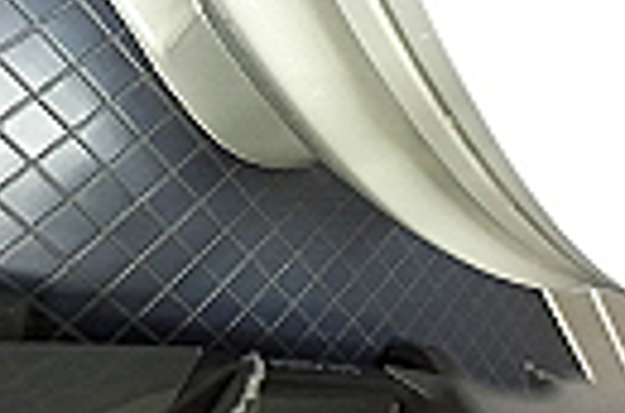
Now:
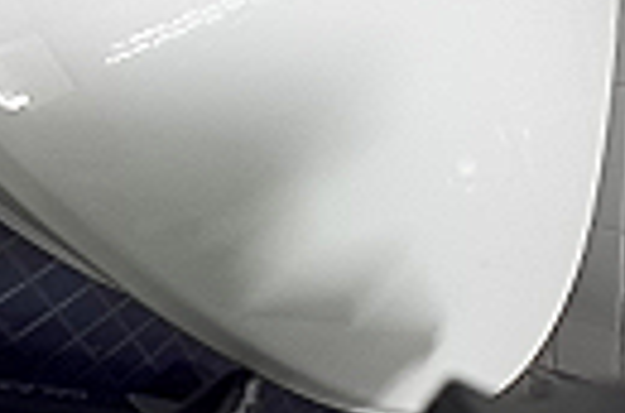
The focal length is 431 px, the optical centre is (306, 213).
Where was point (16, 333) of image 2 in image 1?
[270, 326]
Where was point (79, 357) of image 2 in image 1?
[316, 342]
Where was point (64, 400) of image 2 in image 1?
[346, 375]
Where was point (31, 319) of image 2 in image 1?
[278, 313]
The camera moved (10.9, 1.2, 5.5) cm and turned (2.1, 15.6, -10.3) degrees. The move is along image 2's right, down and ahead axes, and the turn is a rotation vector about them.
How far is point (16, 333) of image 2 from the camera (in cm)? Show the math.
Same point in image 1: (270, 326)
Lens distortion: small
Corrected for the turn = (270, 326) rotated by (-2.1, -15.6, 10.3) degrees = (122, 332)
Shift in x = 122 − 16 = 106 px
Pixels from centre = 122 − 306 = -184 px
Depth = (focal length × move right − pixels from centre × move ahead) / shift = (431 × 10.9 − (-184) × 5.5) / 106 = (4697.9 − (-1012)) / 106 = 5709.9 / 106 = 53.9 cm
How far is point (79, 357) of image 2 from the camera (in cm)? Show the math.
Same point in image 1: (316, 342)
Lens distortion: small
Corrected for the turn = (316, 342) rotated by (-2.1, -15.6, 10.3) degrees = (170, 354)
Shift in x = 170 − 79 = 91 px
Pixels from centre = 170 − 306 = -136 px
Depth = (focal length × move right − pixels from centre × move ahead) / shift = (431 × 10.9 − (-136) × 5.5) / 91 = (4697.9 − (-748)) / 91 = 5445.9 / 91 = 59.8 cm
